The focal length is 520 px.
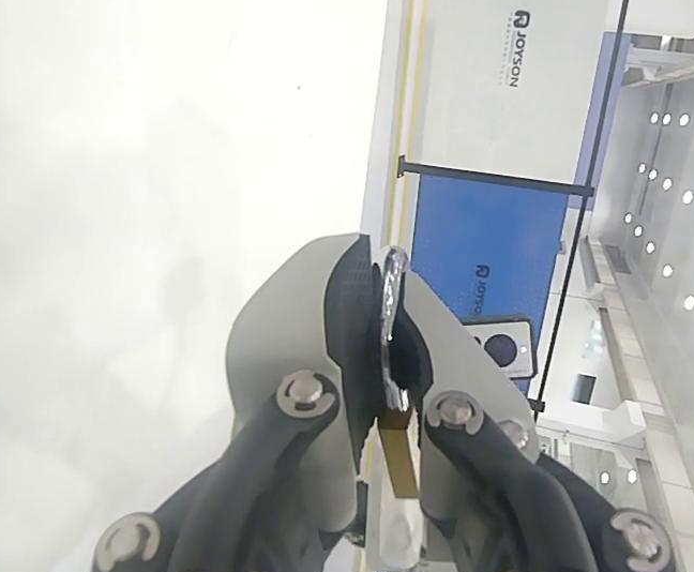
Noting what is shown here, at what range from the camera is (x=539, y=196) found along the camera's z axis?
9.591 feet

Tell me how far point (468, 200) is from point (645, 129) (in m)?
4.575

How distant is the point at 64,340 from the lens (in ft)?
0.909

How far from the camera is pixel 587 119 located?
264.3 cm

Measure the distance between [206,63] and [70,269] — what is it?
0.516 ft

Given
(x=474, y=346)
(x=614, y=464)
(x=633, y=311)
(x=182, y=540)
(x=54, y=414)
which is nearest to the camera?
(x=182, y=540)

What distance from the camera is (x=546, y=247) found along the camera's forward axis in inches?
118.79

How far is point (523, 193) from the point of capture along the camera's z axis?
295.3 centimetres

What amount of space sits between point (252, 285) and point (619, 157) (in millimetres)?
7297

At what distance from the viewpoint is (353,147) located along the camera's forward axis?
636mm

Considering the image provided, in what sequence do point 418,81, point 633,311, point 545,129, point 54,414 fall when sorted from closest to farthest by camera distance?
point 54,414
point 545,129
point 418,81
point 633,311

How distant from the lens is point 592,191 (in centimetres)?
277.4

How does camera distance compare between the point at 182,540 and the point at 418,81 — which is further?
the point at 418,81

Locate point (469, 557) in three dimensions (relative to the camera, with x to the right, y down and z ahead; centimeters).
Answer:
(2.1, 4.7, 8.6)

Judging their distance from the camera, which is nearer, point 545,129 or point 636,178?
point 545,129

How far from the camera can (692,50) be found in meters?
5.229

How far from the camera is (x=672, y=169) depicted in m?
6.175

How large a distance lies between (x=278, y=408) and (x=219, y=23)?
0.322m

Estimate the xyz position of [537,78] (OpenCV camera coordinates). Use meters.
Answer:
(1.024, -1.121, 2.675)

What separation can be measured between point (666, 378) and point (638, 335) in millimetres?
660

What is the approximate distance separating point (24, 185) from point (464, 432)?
232 millimetres

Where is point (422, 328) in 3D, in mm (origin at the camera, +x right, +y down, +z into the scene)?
(16, 9, 110)

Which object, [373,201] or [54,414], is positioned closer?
[54,414]
